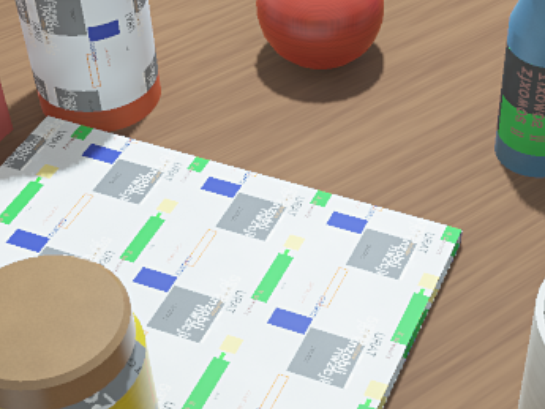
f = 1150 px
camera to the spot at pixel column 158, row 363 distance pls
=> 515mm.
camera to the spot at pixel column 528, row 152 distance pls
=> 597mm.
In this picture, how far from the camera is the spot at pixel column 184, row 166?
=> 611mm.
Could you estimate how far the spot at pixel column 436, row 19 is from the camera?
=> 717mm.
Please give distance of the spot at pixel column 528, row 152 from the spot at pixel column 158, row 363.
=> 225mm.
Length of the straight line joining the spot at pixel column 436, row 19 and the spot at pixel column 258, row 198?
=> 202mm.
